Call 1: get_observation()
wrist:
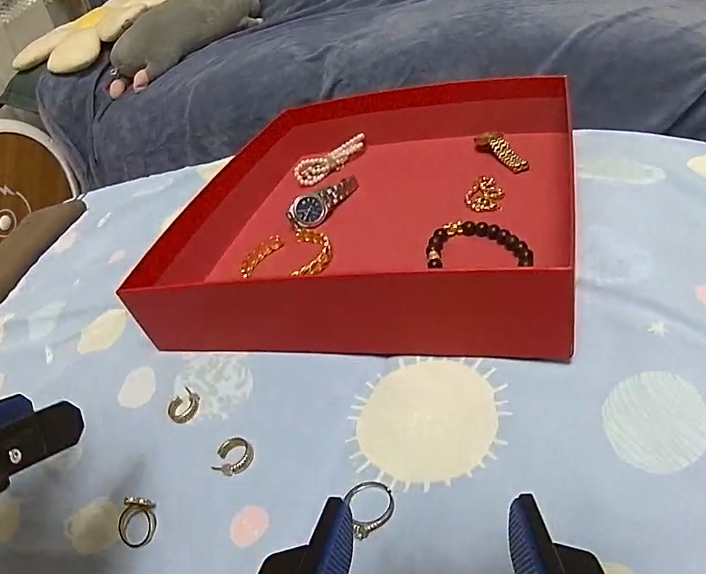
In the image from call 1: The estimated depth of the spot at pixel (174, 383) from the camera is 10.6in.
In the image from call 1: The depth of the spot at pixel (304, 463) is 8.1in.
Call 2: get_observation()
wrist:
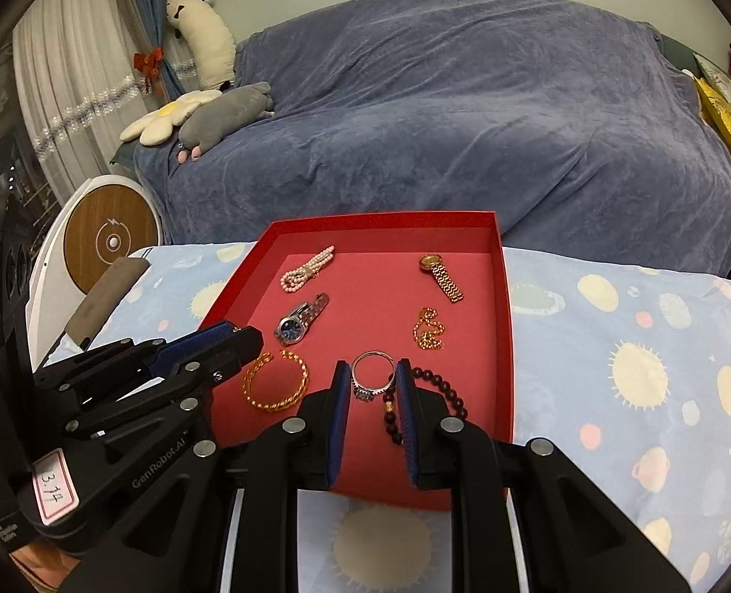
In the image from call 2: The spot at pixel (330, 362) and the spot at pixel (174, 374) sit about 5.6in from each other.
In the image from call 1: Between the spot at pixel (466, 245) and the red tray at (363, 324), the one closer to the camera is the red tray at (363, 324).
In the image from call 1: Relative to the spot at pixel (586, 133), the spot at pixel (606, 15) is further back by 11.8in.
